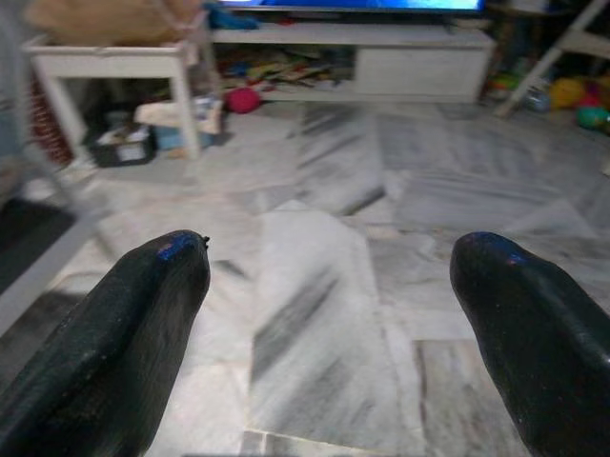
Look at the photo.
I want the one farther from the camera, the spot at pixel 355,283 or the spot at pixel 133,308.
spot at pixel 355,283
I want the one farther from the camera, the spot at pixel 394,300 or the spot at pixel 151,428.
spot at pixel 394,300
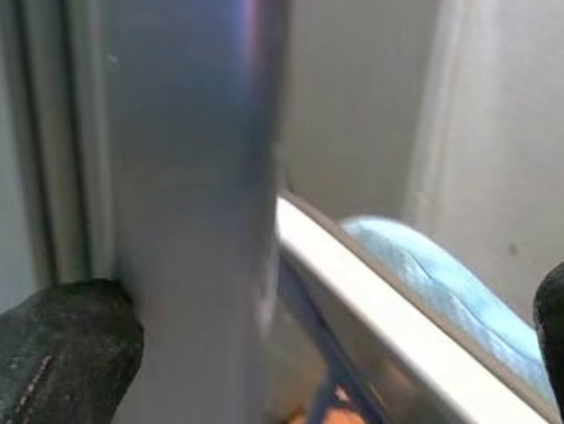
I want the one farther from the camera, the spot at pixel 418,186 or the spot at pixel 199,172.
spot at pixel 418,186
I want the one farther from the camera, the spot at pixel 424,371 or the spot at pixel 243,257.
spot at pixel 424,371
